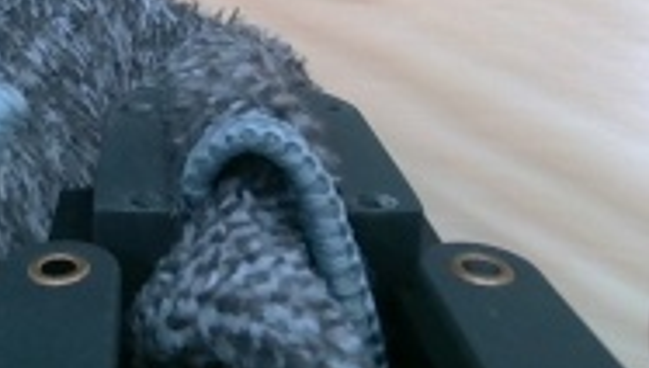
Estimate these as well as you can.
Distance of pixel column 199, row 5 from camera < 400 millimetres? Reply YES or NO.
YES
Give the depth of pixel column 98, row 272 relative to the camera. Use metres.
Looks like 0.070 metres.
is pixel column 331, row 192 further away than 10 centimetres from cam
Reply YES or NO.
NO
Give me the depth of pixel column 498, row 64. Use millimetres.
The camera is 176 millimetres from pixel column 498, row 64.
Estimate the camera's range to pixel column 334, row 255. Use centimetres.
7.9 centimetres, roughly.
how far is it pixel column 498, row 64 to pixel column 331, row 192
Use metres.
Roughly 0.106 metres.
